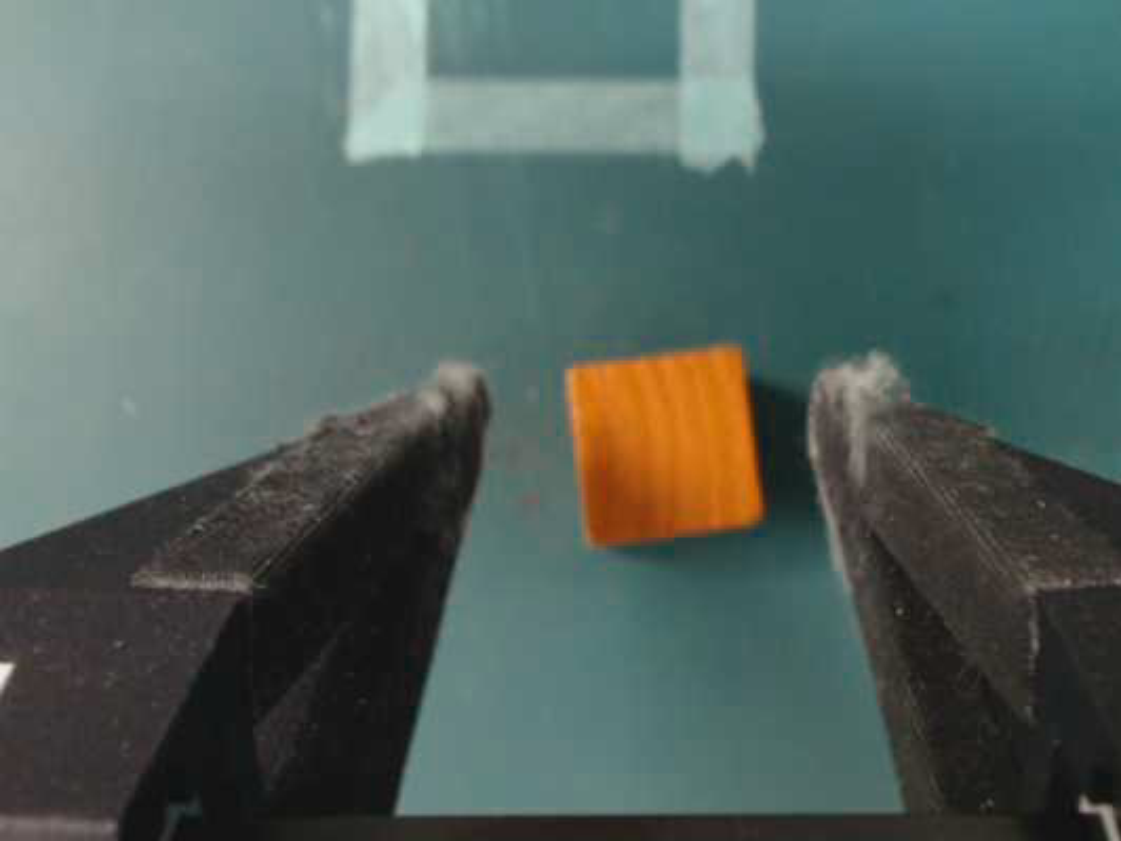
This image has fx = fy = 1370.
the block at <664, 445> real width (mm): 24
